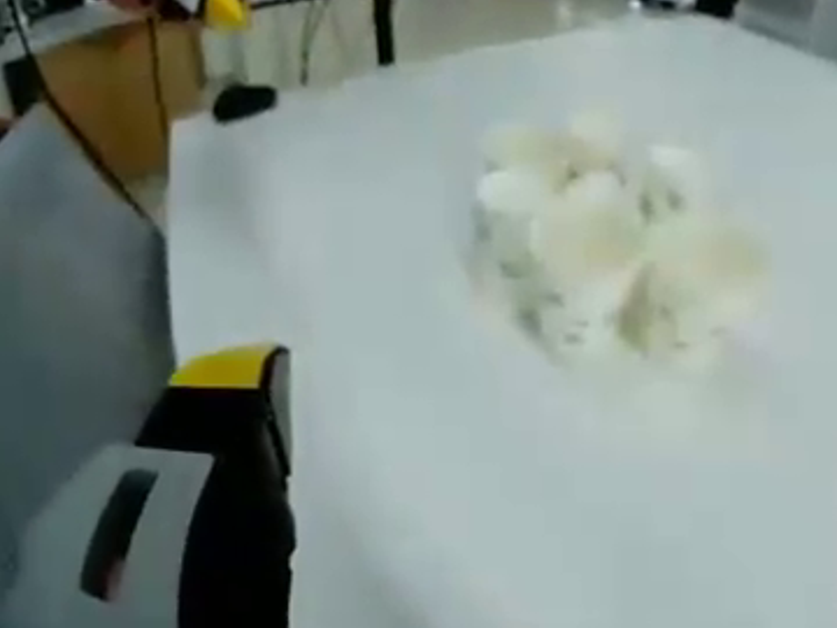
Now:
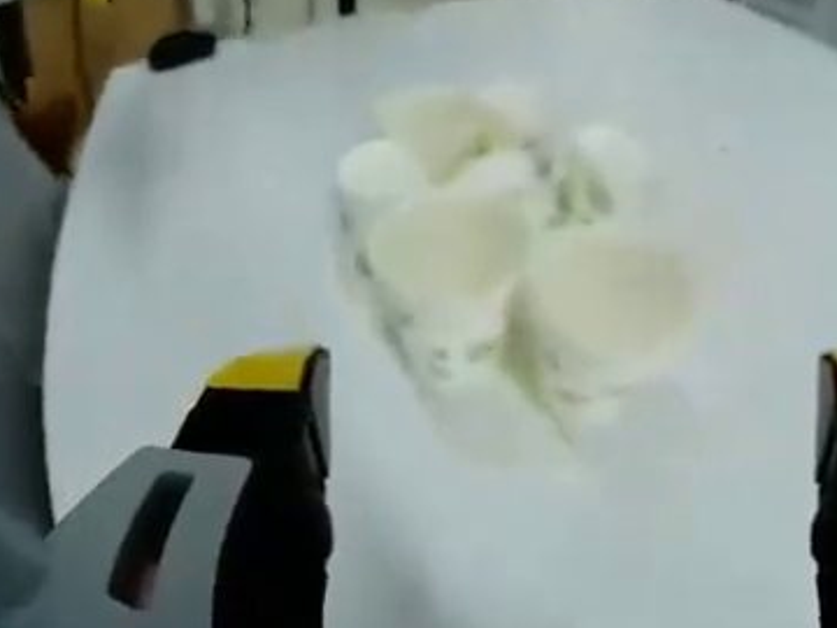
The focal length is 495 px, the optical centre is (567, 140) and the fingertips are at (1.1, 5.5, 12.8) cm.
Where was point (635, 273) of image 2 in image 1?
[723, 243]
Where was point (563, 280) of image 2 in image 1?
[674, 254]
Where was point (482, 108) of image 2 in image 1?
[571, 138]
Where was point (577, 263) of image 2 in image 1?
[682, 241]
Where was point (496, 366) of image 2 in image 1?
[616, 332]
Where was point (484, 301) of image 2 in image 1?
[621, 275]
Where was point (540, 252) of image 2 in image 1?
[652, 237]
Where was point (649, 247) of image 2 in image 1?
[730, 228]
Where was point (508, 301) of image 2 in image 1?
[636, 274]
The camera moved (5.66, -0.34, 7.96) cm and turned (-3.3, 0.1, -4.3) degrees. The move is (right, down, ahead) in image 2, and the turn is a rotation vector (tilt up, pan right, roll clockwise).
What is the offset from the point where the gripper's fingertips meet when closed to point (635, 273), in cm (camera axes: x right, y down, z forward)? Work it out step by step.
Same point in image 1: (723, 243)
Lens distortion: too large to triangulate
Estimated depth ≈ 20.1 cm
Right of the camera ≈ 2.8 cm
Down from the camera ≈ 5.6 cm
Offset = (right, down, depth) - fingertips = (2.8, 5.6, 20.1) - (1.1, 5.5, 12.8) = (1.7, 0.1, 7.3) cm
Would closing now pinch that exact spot? no
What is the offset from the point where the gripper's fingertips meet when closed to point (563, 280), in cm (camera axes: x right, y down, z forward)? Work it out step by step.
Same point in image 1: (674, 254)
Lens distortion: small
Without the rotation = (674, 254) rotated by (3.3, -0.1, 4.3) degrees = (664, 232)
Parallax in x = 664 - 563 = 101 px
Pixels from centre = 664 - 567 = 97 px
Depth = (focal length · move right - pixels from centre · move ahead) / parallax = (495 · 5.66 - 97 · 7.96) / 101 = (2801.7 - 772.12) / 101 = 2029.58 / 101 = 20.1 cm
Right of the camera = (x - centre x) · depth / focal length = (563 - 567) · 20.1 / 495 = -0.2 cm
Down from the camera = (y - centre y) · depth / focal length = (280 - 140) · 20.1 / 495 = 5.7 cm
Offset = (right, down, depth) - fingertips = (-0.2, 5.7, 20.1) - (1.1, 5.5, 12.8) = (-1.3, 0.2, 7.3) cm
Would closing now pinch that exact spot? no
